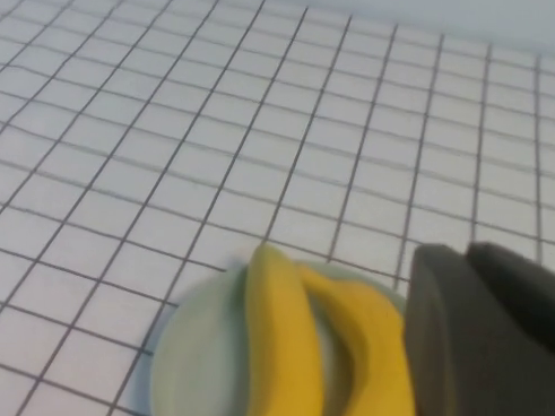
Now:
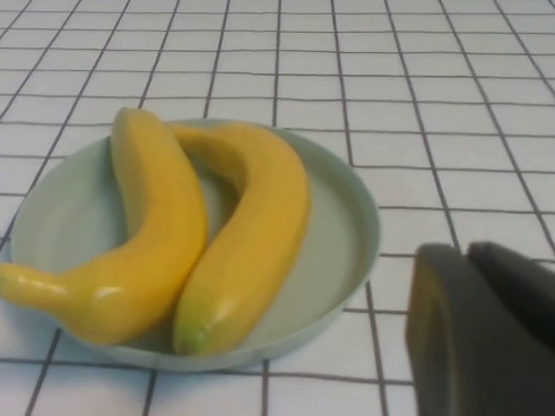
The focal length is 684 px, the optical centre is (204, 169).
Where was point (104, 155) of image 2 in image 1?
[238, 283]
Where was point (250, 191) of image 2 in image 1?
[368, 390]
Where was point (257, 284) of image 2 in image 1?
out of view
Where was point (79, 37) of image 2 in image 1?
[228, 108]
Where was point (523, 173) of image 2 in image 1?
out of view
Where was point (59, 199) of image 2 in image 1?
[192, 323]
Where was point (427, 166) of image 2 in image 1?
hidden
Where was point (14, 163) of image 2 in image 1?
[156, 259]
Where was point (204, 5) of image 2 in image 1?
[351, 88]
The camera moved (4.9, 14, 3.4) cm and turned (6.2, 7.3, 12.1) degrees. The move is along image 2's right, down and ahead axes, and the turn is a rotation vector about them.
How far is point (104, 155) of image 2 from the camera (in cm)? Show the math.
In image 1: (238, 283)
Lens distortion: small
Corrected for the turn = (238, 283) rotated by (-6.2, -7.3, -12.1) degrees = (183, 360)
Parallax in y = 360 − 155 = 205 px
Pixels from centre = 360 − 169 = 191 px
Depth = (focal length × move down − pixels from centre × move ahead) / parallax = (684 × 14 − 191 × 3.4) / 205 = (9576 − 649.4) / 205 = 8926.6 / 205 = 43.5 cm
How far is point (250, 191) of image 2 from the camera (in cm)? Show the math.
In image 1: (368, 390)
Lens distortion: small
Corrected for the turn = (368, 390) rotated by (-6.2, -7.3, -12.1) degrees = (334, 436)
Parallax in y = 436 − 191 = 245 px
Pixels from centre = 436 − 169 = 267 px
Depth = (focal length × move down − pixels from centre × move ahead) / parallax = (684 × 14 − 267 × 3.4) / 245 = (9576 − 907.8) / 245 = 8668.2 / 245 = 35.4 cm
